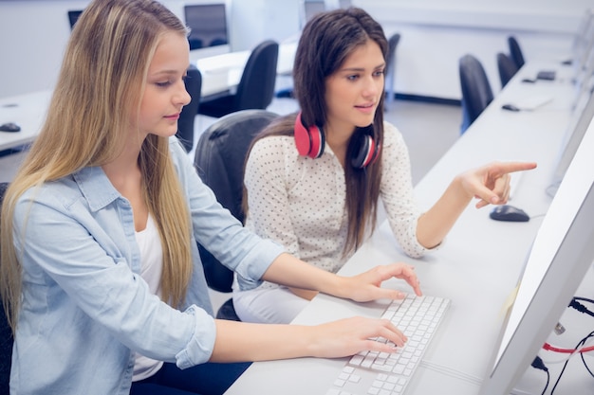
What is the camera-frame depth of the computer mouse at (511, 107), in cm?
268.4
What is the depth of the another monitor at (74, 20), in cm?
267.5
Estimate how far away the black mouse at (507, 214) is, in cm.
143.8
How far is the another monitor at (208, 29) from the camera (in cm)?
366.8
